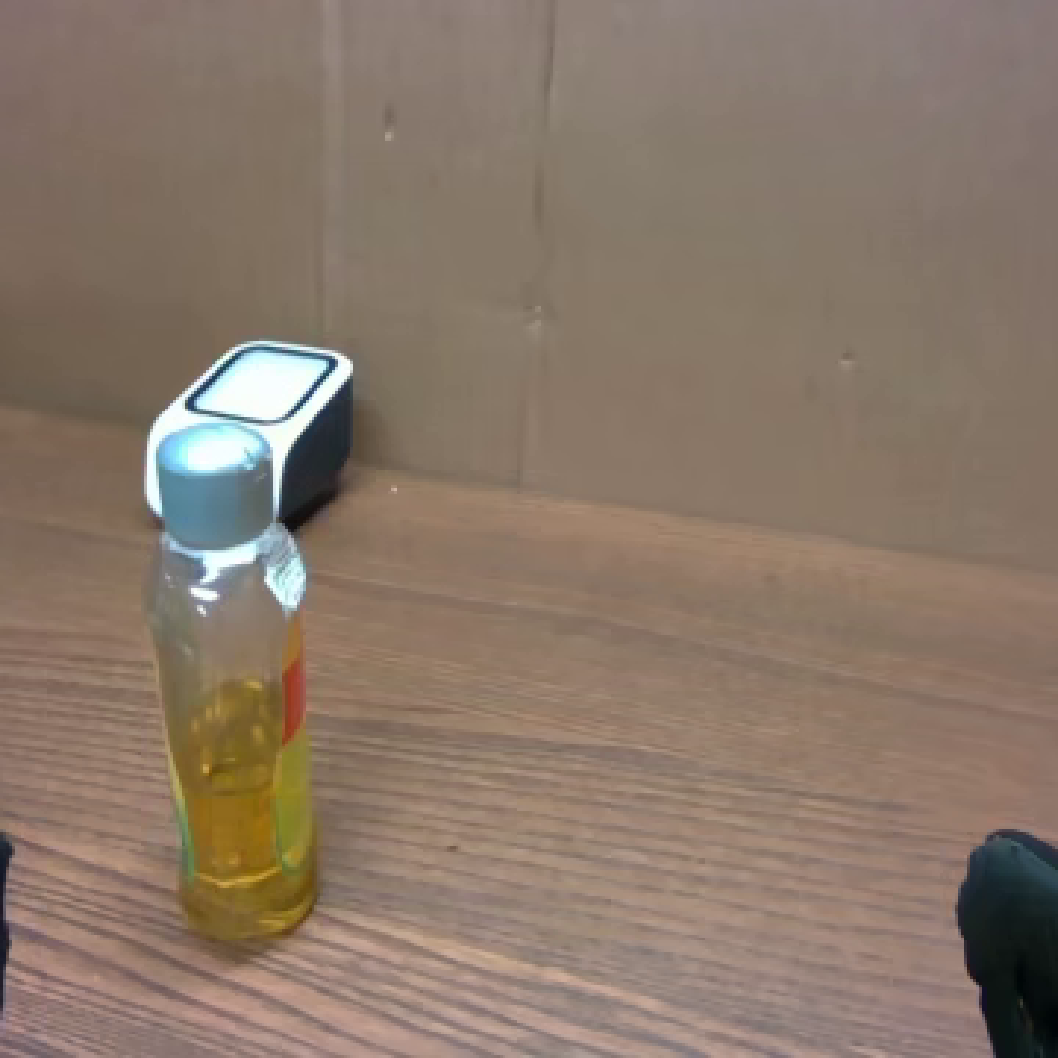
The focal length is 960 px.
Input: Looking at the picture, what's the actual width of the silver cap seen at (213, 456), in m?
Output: 0.029m
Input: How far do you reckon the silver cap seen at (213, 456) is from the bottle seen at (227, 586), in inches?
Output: 1.4in
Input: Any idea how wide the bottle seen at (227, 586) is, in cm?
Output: 4.0cm
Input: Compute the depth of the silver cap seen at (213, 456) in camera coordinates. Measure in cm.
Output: 25.4cm
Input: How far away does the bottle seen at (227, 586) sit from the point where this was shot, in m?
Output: 0.263m
